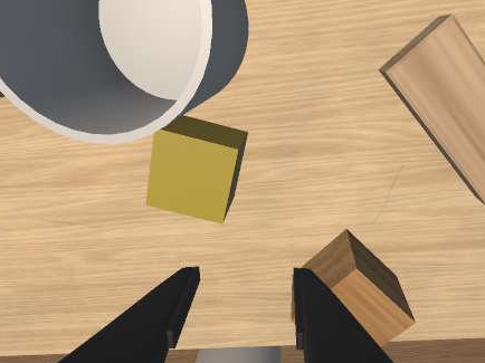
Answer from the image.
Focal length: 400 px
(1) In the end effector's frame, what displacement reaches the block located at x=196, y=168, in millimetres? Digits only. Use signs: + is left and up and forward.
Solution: (29, 12, 74)
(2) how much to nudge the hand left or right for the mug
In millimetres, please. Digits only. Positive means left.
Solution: 75
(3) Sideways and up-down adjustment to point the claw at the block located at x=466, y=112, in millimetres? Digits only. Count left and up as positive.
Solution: (-94, 36)
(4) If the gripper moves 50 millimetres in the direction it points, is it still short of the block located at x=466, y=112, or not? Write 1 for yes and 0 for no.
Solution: 1
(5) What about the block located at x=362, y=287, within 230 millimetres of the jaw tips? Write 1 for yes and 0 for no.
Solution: 1
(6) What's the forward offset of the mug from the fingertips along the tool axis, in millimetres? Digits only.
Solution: 107
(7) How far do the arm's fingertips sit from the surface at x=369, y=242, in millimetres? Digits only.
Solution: 133
